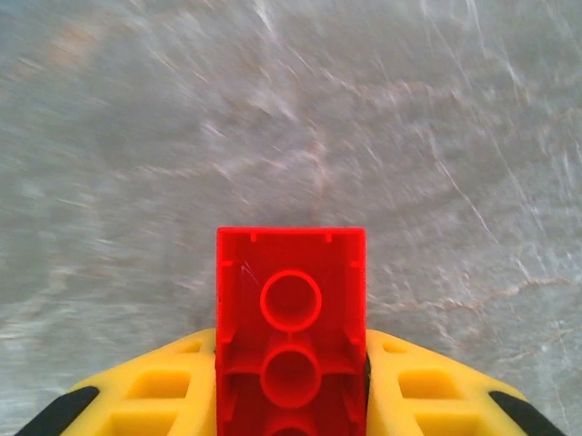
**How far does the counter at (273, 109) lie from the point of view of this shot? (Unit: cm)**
11.4

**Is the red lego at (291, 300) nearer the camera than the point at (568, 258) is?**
yes

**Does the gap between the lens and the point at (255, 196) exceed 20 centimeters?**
no

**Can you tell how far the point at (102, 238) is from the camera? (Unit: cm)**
10.9

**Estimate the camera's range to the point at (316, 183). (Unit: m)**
0.113

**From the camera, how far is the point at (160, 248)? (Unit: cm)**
11.0

